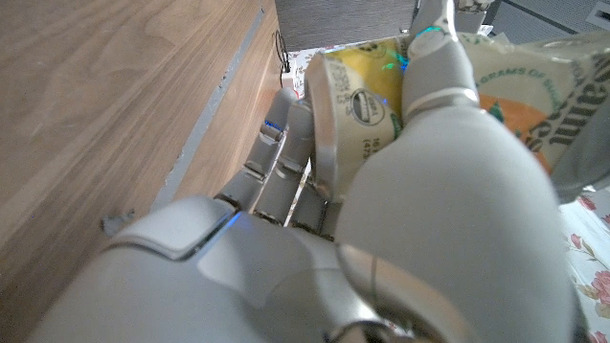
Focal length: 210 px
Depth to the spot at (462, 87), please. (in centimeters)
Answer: 7.3
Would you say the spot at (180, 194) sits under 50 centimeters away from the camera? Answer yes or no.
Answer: Yes.
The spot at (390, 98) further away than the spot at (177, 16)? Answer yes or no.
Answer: No.
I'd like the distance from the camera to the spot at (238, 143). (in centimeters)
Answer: 39.1
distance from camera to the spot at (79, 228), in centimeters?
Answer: 13.7
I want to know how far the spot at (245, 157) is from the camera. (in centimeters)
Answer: 41.6
